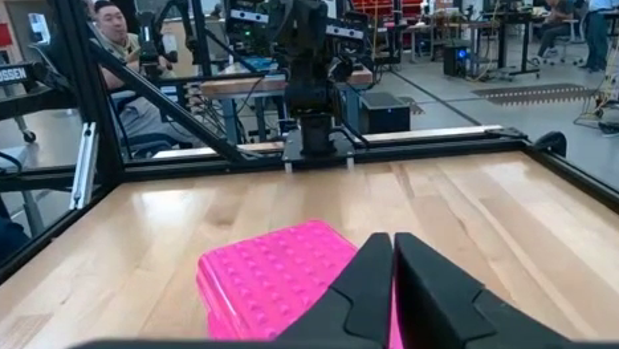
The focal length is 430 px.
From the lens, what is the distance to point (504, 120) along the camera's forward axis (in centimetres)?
350.1

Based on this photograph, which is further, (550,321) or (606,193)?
(606,193)

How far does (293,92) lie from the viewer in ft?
2.327

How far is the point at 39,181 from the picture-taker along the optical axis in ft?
2.483

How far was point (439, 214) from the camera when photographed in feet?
1.772

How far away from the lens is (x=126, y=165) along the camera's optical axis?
79.5cm

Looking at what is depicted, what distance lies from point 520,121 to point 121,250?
11.681 ft

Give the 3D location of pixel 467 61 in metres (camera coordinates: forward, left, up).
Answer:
(4.754, -1.791, 1.277)

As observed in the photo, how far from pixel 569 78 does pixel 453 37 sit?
132.8cm

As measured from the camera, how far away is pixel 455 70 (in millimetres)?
4834

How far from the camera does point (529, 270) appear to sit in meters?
0.405

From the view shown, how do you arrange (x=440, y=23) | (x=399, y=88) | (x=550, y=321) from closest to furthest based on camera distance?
(x=550, y=321) < (x=399, y=88) < (x=440, y=23)

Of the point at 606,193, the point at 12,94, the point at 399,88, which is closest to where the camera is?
the point at 606,193

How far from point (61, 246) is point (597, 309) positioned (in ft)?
1.973

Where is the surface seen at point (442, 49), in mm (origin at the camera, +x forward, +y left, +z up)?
(4968, -1565, 1465)

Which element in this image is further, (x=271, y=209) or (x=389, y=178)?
(x=389, y=178)

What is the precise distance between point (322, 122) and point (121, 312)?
440 millimetres

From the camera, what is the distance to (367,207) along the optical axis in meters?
0.585

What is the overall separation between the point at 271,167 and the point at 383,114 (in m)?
1.542

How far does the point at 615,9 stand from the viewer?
12.513ft

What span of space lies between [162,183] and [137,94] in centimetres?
15.2

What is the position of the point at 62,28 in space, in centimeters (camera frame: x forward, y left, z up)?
(66.5, 35.7, 21.2)

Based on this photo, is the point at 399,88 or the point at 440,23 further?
the point at 440,23
